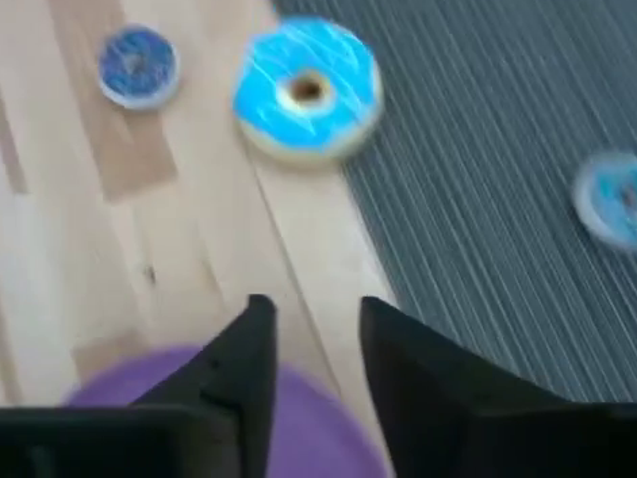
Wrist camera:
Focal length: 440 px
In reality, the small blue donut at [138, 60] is 0.046 metres wide.
